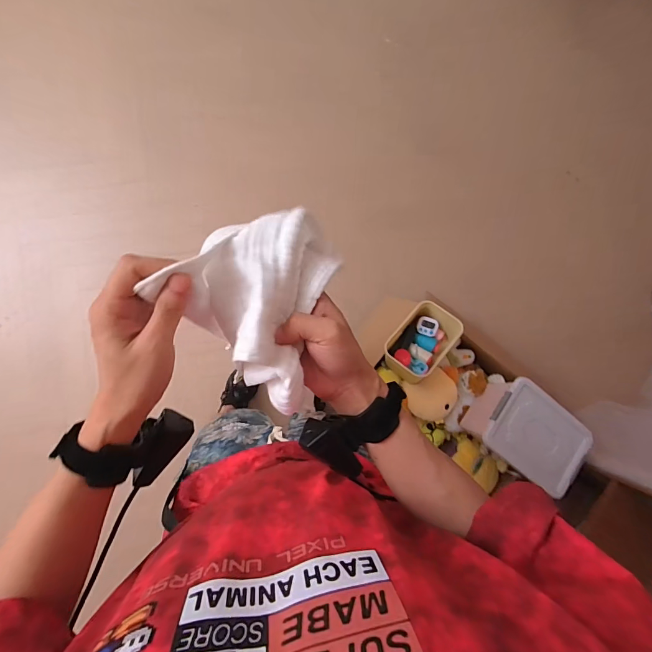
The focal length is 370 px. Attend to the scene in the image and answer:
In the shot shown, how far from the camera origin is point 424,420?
1294 mm

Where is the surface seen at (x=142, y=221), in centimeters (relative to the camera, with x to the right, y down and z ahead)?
(-79.9, -45.5, 162.7)

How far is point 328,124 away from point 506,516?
1.873 meters

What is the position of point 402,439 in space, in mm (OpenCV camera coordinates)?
(74, 110, 362)

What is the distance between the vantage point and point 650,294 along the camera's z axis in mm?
1874

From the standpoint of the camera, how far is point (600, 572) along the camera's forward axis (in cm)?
26.2

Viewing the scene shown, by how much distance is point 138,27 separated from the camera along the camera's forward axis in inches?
55.51

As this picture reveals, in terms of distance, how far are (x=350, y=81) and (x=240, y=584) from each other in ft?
6.260

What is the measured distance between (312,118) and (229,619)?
191.5cm

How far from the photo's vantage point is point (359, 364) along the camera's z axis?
13.15 inches

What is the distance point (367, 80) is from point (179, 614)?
76.33 inches

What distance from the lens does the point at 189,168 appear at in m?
1.516

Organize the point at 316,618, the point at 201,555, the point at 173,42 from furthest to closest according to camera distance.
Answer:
the point at 173,42 > the point at 201,555 > the point at 316,618

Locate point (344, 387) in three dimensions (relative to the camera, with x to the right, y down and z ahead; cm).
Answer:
(1.7, 5.7, 34.2)

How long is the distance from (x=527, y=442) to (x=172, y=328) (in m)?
1.200

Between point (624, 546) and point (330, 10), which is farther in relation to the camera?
point (330, 10)

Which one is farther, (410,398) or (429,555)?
(410,398)

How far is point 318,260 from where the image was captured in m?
0.352

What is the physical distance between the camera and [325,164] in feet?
5.998

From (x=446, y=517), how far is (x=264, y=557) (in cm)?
18.6

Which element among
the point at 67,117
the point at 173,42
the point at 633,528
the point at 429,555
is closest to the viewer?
the point at 429,555

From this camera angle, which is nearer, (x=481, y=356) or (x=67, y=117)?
(x=481, y=356)

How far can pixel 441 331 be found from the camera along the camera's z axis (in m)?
1.332
